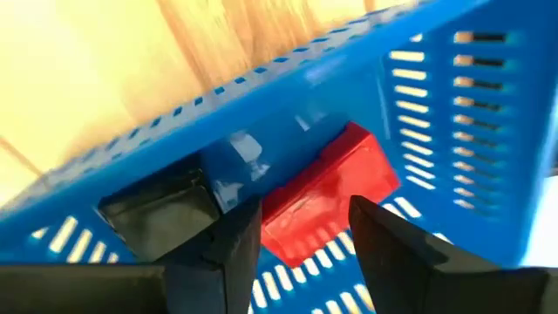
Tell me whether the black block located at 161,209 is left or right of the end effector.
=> left
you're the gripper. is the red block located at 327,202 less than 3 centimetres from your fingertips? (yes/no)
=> yes
